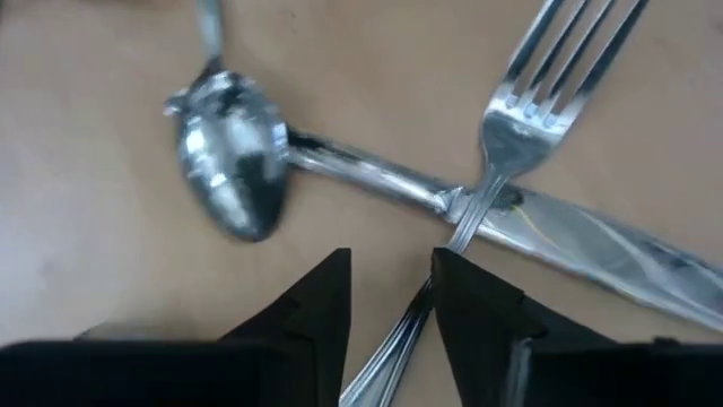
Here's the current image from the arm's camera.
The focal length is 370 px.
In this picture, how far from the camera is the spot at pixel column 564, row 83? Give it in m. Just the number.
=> 0.122
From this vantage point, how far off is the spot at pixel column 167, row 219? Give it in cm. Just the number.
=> 13.4
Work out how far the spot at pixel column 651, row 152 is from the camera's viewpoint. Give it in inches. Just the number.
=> 4.5
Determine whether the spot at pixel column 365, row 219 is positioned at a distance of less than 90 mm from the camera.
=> Nope.
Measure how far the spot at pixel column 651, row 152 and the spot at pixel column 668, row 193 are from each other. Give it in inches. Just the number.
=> 0.5
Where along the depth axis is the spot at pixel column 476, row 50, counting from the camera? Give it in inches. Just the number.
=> 5.1
